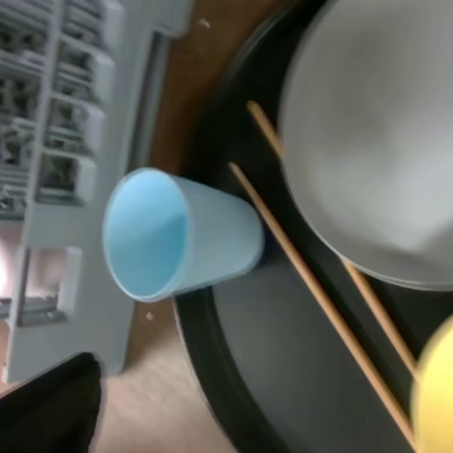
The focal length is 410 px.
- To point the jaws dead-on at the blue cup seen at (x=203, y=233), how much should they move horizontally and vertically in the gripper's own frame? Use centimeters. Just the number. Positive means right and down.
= (-4.5, 2.8)
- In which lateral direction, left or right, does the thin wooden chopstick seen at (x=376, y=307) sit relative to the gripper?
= right
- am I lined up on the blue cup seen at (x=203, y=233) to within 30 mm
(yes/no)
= no
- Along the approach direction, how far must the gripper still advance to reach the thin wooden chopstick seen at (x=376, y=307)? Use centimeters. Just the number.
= 12.9
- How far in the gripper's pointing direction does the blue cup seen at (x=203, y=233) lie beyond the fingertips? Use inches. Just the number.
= 5.3
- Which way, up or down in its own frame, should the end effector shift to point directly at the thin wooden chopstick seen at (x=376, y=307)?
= down
